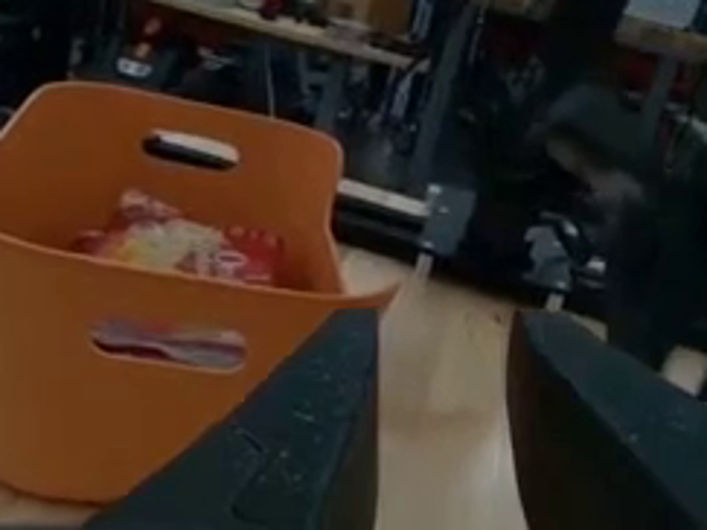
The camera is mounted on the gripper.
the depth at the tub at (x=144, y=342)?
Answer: 375 mm
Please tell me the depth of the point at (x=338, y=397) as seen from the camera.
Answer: 82 mm
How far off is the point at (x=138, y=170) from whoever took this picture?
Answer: 612 mm
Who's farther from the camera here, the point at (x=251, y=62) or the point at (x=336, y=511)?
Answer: The point at (x=251, y=62)
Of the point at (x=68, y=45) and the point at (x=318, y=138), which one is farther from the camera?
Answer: The point at (x=68, y=45)
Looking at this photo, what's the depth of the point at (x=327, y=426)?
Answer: 76 mm
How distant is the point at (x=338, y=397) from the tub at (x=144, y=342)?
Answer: 305 mm
